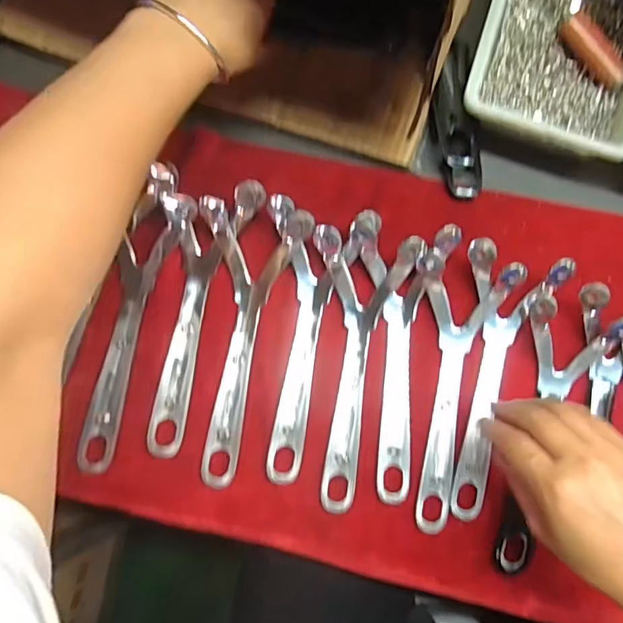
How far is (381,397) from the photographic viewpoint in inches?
16.01

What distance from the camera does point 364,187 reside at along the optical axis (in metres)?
0.434

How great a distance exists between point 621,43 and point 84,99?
424 mm

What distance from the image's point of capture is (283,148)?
45.1 centimetres

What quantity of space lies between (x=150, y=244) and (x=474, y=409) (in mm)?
299

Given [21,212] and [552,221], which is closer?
[21,212]

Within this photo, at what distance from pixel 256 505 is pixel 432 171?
1.046ft

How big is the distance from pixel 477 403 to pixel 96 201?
0.304m

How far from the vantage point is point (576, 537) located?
9.97 inches

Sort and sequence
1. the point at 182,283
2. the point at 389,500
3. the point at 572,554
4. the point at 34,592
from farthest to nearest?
the point at 182,283 → the point at 389,500 → the point at 572,554 → the point at 34,592

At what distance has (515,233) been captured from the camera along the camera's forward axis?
417 millimetres

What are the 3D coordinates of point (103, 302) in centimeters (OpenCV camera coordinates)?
(-16.3, -0.5, 43.7)

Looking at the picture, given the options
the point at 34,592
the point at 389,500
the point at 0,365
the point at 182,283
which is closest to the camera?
the point at 34,592

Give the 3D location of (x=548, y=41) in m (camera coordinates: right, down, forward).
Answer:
(0.206, -0.232, 0.417)

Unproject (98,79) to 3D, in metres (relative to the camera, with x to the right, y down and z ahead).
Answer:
(-0.105, -0.117, 0.282)

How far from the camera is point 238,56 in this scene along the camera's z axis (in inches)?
14.13

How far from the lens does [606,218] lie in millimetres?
410

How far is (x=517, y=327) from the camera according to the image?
400 millimetres

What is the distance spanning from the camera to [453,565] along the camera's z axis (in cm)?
37.5

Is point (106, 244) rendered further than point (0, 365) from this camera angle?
Yes

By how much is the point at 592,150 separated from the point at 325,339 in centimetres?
27.5

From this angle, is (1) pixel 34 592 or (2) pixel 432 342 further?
(2) pixel 432 342

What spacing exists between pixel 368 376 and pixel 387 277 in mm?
83
